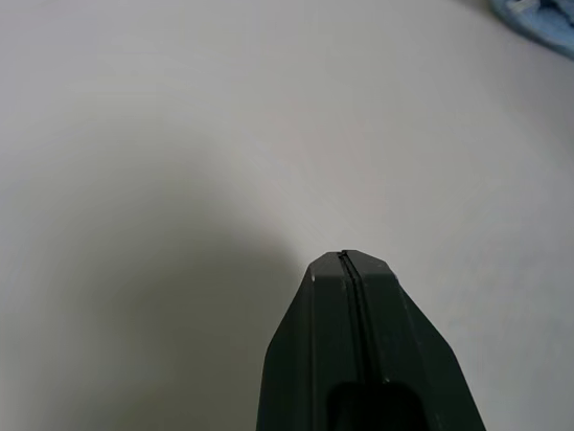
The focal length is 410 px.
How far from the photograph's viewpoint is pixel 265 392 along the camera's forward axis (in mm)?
59

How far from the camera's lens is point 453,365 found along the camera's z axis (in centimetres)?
6.0

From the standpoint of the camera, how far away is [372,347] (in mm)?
61

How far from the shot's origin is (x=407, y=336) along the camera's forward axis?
0.062 m

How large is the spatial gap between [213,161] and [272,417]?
106 mm

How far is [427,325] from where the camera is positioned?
0.214 feet

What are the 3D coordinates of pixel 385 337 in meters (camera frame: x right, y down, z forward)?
(0.015, 0.019, 0.062)

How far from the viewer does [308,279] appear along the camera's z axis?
0.075 m

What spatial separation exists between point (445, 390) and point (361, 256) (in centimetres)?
3.3

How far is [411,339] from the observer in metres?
0.062

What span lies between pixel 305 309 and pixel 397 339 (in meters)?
0.016

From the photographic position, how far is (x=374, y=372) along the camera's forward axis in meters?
0.058

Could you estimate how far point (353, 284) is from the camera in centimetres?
7.3

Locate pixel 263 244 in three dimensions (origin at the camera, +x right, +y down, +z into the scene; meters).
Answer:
(-0.007, 0.009, 0.133)

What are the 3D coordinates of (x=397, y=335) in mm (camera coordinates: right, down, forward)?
(17, 18, 62)
